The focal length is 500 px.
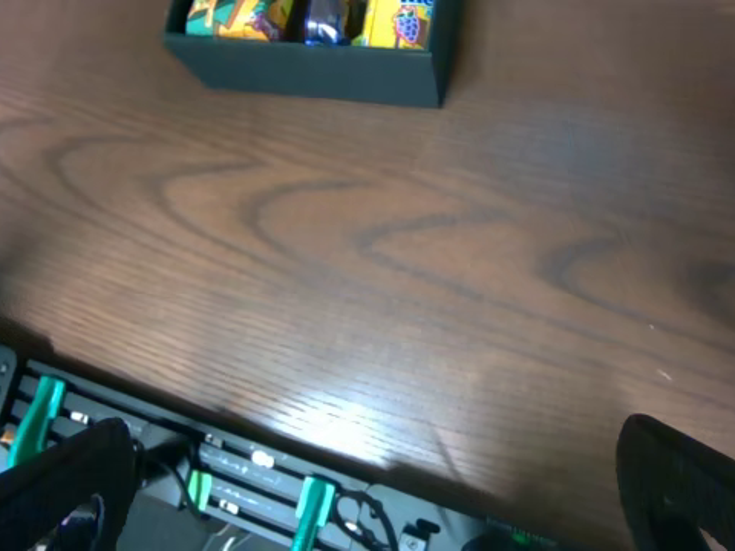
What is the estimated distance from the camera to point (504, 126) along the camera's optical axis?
0.37m

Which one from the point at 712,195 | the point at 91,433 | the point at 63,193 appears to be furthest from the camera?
the point at 63,193

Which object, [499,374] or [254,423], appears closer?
[499,374]

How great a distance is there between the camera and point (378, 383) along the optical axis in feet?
1.20

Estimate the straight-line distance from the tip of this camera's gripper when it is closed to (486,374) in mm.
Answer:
271

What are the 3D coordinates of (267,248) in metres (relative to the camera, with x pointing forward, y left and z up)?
(0.397, 0.080, 0.021)

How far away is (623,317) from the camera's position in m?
0.34

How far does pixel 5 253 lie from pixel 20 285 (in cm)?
3.6

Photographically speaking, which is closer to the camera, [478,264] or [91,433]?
[91,433]

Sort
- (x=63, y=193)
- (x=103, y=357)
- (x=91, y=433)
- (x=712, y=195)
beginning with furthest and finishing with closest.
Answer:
(x=63, y=193), (x=103, y=357), (x=712, y=195), (x=91, y=433)

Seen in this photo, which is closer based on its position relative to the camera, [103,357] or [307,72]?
[307,72]

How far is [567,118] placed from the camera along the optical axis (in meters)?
0.36

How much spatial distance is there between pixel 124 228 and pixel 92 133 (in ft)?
0.33

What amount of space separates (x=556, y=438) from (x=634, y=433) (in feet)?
0.90

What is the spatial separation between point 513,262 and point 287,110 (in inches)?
8.67

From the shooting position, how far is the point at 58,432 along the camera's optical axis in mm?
392

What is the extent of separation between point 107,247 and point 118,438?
0.38 meters

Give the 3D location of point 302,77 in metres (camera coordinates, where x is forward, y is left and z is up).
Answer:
(0.374, 0.049, 0.150)

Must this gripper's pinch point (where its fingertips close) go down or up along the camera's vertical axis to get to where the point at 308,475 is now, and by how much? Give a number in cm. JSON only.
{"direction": "down", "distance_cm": 10.5}

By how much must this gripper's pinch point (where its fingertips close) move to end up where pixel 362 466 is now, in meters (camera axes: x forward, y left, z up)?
(0.264, 0.004, -0.103)

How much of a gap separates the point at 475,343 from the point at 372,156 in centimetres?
16.3

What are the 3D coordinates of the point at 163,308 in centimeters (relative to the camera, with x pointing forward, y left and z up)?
(40.9, 16.8, -2.7)

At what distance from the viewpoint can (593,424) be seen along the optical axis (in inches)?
13.04

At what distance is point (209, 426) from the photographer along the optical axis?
36.7 cm

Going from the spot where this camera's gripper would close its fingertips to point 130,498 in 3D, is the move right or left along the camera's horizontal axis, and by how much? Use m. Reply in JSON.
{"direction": "left", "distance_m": 0.046}

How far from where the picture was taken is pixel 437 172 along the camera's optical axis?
0.38 metres

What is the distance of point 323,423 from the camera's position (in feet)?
1.21
